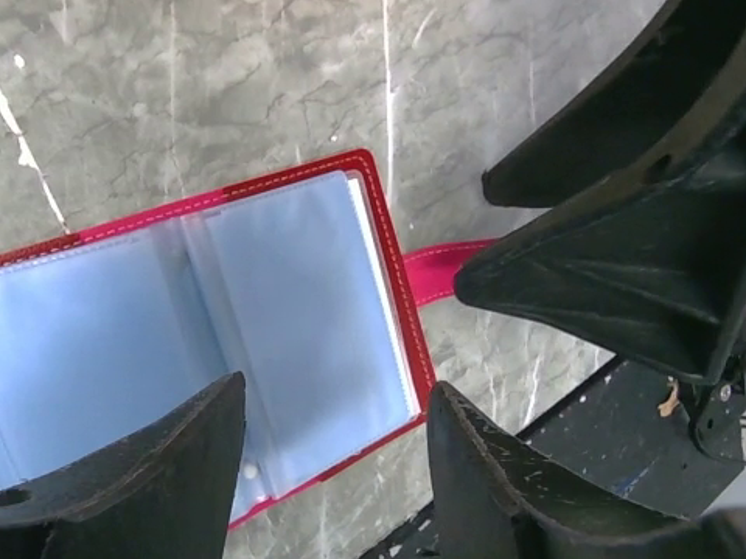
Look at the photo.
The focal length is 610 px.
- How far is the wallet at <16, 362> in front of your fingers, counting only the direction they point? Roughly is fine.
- 1 centimeter along the approach axis.
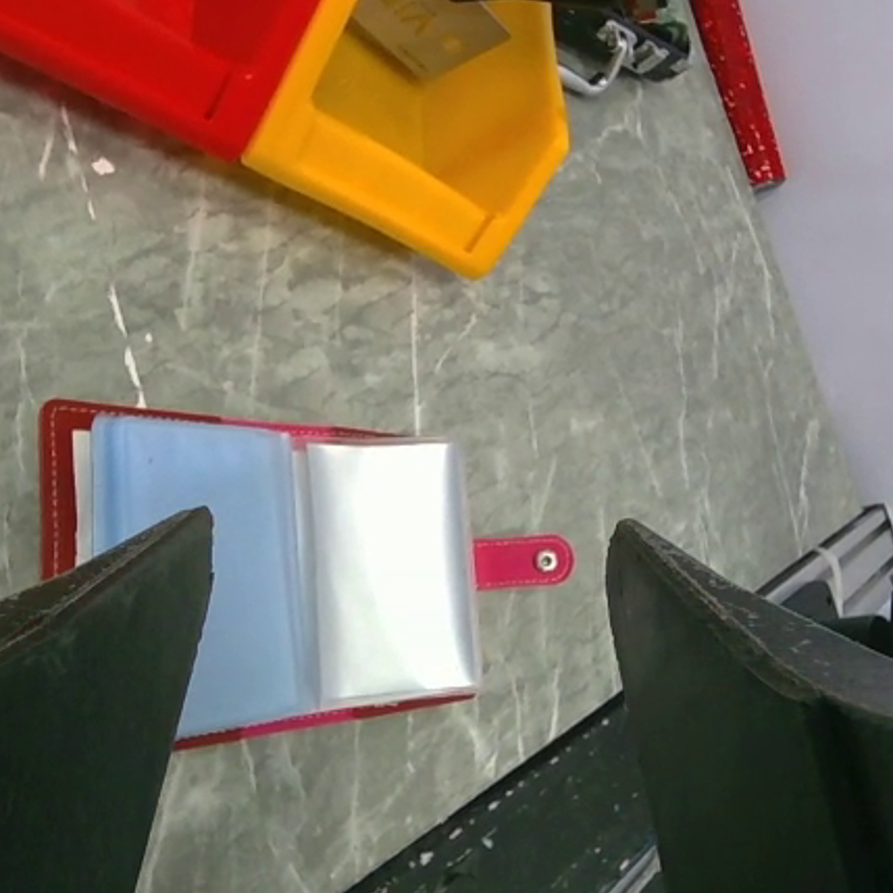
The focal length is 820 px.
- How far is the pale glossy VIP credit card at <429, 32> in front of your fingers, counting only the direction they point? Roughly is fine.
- 29 centimeters along the approach axis.
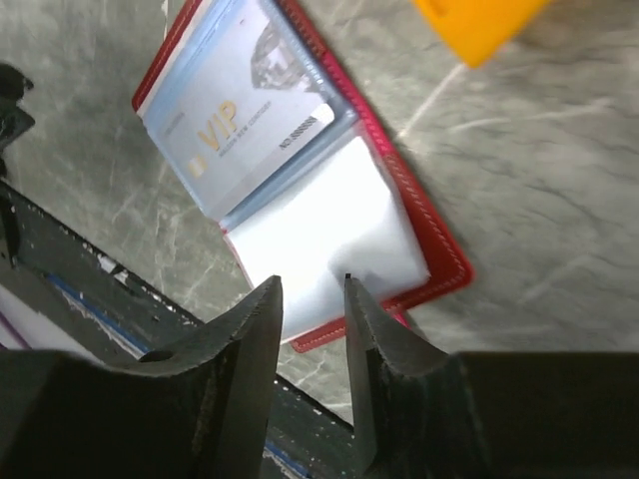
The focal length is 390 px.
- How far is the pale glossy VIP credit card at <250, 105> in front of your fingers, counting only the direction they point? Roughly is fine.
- 6 centimeters along the approach axis.
